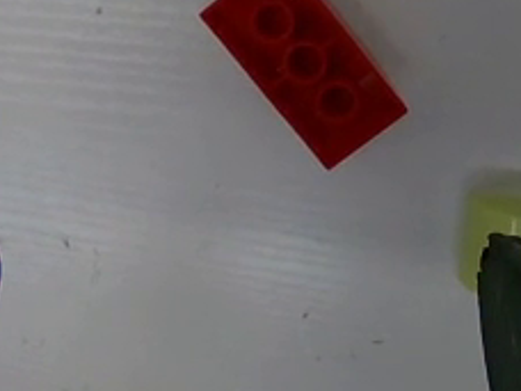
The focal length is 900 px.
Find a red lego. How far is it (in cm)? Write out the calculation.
Location: (270, 19)
Edge pixels: (266, 93), (345, 27)
Size in pixels = √((345 − 266)² + (93 − 27)²) = 103 px
Actual size ≈ 3.1 cm
Distance from the camera = focal length × actual size / size in pixels = 900 × 3.1 / 103 = 27.1 cm
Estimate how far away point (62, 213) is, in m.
0.317
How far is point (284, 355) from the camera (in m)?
0.328
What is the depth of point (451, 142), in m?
0.300
